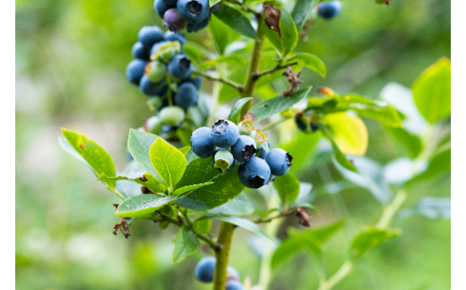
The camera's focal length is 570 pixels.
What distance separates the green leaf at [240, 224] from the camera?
10 inches
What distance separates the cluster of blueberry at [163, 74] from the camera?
11 inches
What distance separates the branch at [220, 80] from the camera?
12 inches
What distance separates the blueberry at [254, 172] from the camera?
9 inches
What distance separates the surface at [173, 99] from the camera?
12 inches
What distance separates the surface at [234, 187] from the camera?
10 inches
